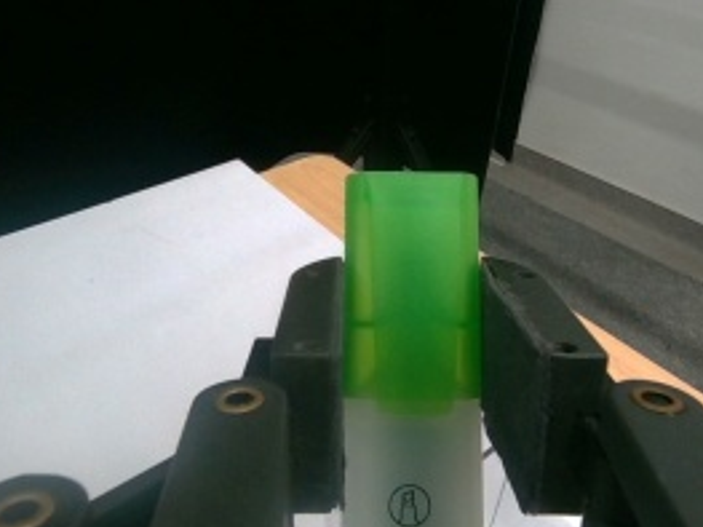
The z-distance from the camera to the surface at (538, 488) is 3.0 inches.
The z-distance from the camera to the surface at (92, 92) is 35.5 inches.
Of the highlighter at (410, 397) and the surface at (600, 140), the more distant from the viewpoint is the surface at (600, 140).
